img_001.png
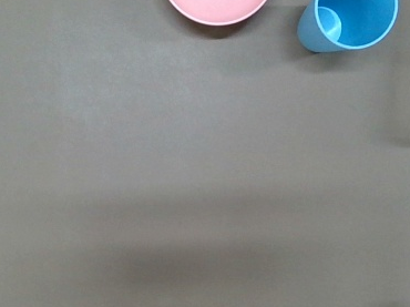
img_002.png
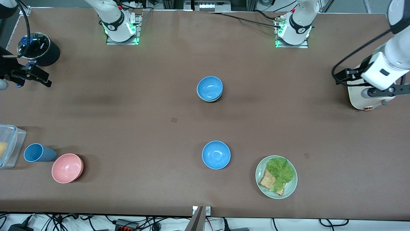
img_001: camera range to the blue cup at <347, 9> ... 53.1 cm
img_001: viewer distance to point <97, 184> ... 54.6 cm
